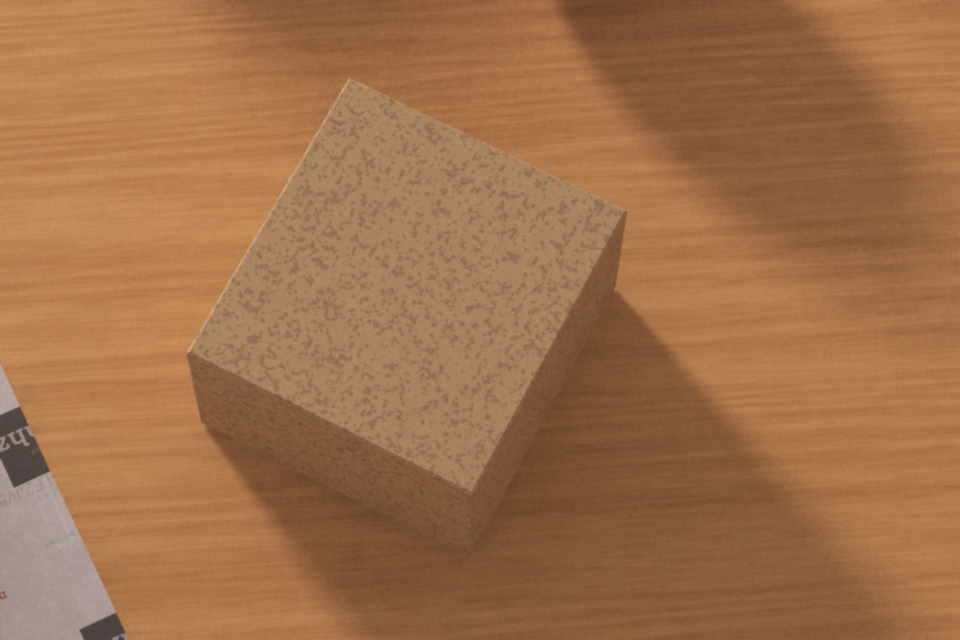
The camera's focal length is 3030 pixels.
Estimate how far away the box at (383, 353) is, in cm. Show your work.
Actual span ≈ 12.4 cm
Edges: (319, 481), (489, 145)
Span in pixels = √((489 - 319)² + (481 - 145)²) = 377 px
Depth = focal length × actual span / span in pixels = 3030 × 12.4 / 377 = 99.7 cm
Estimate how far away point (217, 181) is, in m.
1.04
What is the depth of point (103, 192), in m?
1.04
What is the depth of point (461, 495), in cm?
93.6
